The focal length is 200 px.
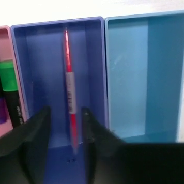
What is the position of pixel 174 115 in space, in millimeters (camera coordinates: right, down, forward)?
(84, 24, 217)

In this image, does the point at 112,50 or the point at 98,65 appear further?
the point at 112,50

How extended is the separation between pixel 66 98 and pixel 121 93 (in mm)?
71

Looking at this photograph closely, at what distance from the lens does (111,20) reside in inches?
9.11

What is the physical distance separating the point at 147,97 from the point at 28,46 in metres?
0.162

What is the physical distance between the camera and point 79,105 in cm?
25.9

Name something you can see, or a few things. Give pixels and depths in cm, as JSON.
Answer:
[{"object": "thin pink pen", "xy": [69, 77], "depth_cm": 22.9}, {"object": "green marker", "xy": [8, 79], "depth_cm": 21.3}, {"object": "blue bin", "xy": [37, 66], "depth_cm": 23.2}, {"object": "teal bin", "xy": [138, 66], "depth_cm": 25.9}]

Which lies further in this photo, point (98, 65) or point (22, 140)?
point (98, 65)

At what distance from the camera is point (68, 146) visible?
273 mm

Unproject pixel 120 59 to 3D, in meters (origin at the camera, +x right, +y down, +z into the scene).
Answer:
(0.034, -0.039, 0.250)

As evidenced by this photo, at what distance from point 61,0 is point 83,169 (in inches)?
7.47

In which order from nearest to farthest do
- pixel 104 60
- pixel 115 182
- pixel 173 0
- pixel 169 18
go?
pixel 115 182 → pixel 104 60 → pixel 169 18 → pixel 173 0

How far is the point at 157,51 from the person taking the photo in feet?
0.766

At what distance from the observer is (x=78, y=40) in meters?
0.233

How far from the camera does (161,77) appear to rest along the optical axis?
23.4 cm

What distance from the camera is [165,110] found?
9.17 inches

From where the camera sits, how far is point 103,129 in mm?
99

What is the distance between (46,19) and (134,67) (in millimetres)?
120
